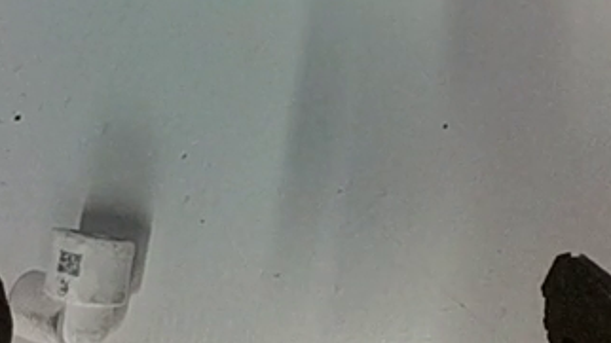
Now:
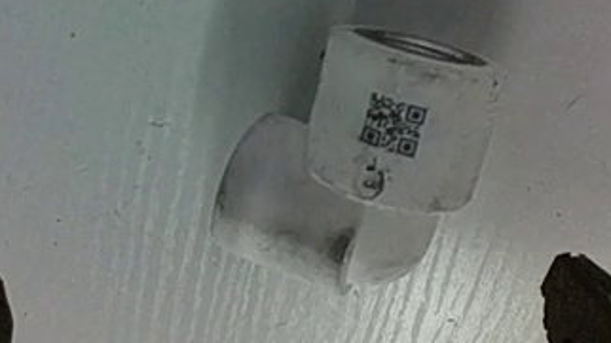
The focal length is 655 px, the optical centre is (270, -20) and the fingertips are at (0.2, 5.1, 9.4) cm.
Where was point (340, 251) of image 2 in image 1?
[55, 322]
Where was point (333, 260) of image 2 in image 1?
[53, 327]
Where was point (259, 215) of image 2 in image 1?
[23, 309]
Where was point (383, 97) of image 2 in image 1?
[64, 251]
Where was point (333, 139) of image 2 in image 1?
[49, 271]
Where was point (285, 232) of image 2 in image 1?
[34, 315]
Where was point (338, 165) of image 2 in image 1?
[51, 283]
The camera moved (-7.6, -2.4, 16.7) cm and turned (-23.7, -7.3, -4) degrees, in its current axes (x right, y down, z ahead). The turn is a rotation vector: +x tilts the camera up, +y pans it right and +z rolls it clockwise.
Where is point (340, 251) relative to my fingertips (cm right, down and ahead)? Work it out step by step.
In image 1: (55, 322)
Lens distortion: too large to triangulate
Estimated depth ≈ 12.0 cm
Right of the camera ≈ 1.4 cm
Down from the camera ≈ 5.3 cm
Offset = (right, down, depth) - fingertips = (1.4, 5.3, 12.0) - (0.2, 5.1, 9.4) = (1.2, 0.2, 2.6) cm
If I closed now, would that point be between the fingertips? no
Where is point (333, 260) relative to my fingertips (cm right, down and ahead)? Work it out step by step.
In image 1: (53, 327)
Lens distortion: too large to triangulate
Estimated depth ≈ 12.0 cm
Right of the camera ≈ 1.2 cm
Down from the camera ≈ 5.5 cm
Offset = (right, down, depth) - fingertips = (1.2, 5.5, 12.0) - (0.2, 5.1, 9.4) = (1.0, 0.4, 2.6) cm
If I closed now, would that point be between the fingertips? no
